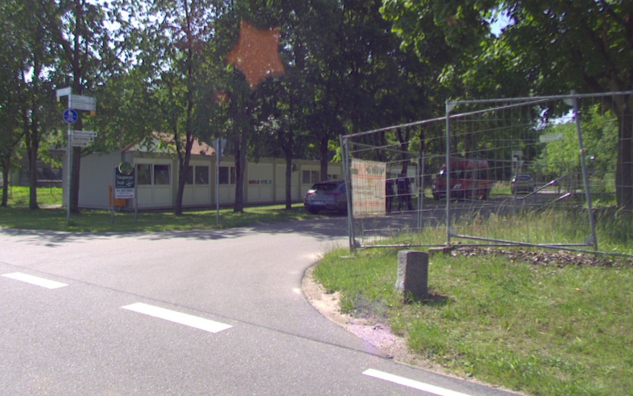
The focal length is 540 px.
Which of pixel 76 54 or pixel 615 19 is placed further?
pixel 76 54

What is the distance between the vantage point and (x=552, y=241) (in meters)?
7.62

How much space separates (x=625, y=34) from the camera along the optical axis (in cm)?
1190

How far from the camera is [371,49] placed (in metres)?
24.5

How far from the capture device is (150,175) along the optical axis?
27100 mm

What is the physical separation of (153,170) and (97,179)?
3102mm

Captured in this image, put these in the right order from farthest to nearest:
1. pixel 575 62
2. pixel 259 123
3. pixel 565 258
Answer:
1. pixel 259 123
2. pixel 575 62
3. pixel 565 258

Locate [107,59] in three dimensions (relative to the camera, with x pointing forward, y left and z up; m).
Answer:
(23.75, 9.62, 6.20)

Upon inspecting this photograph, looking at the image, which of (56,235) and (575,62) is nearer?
(575,62)

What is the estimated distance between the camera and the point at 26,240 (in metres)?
12.3

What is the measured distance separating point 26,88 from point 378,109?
657 inches

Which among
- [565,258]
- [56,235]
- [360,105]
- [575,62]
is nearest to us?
[565,258]

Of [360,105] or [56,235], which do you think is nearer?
[56,235]

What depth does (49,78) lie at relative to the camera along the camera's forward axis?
82.0ft

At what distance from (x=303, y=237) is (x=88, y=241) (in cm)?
511

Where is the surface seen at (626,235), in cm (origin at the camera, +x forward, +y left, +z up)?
(794, -412, -46)

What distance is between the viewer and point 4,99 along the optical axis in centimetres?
2335

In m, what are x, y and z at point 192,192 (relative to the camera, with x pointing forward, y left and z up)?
(29.65, 6.93, 0.29)

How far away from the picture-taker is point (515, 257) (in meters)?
7.11

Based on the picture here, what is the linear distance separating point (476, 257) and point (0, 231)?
12971mm

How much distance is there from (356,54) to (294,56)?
5.69 metres

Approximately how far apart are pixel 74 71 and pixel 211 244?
1500 cm

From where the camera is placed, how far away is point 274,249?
11024 millimetres
